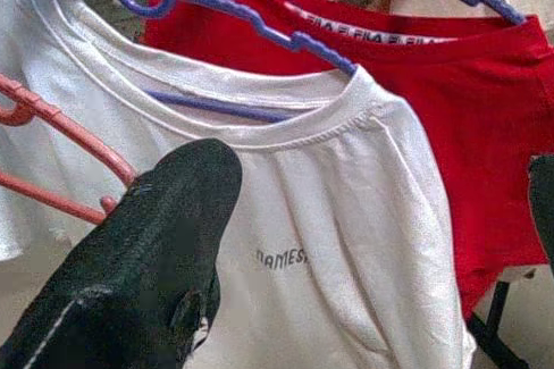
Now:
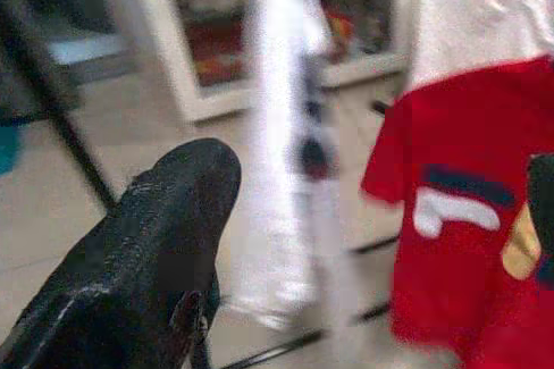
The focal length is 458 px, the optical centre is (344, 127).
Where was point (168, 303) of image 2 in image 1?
on the gripper
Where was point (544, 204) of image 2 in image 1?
on the gripper
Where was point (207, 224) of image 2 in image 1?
on the gripper
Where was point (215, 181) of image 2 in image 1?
on the gripper
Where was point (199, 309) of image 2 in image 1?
on the gripper
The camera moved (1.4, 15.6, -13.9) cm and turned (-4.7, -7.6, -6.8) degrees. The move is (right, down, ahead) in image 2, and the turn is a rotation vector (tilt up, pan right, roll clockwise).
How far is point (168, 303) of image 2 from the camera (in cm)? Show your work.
In image 1: it moves with the camera, so can't triangulate
Depth ~ 6.7 cm
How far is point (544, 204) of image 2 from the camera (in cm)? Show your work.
In image 1: it moves with the camera, so can't triangulate
Depth ~ 9.4 cm
